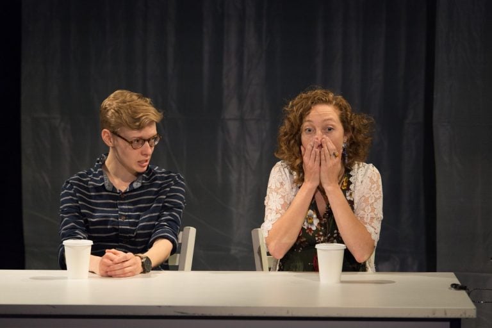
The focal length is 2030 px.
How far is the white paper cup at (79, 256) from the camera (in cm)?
630.8
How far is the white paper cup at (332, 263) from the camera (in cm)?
625.4
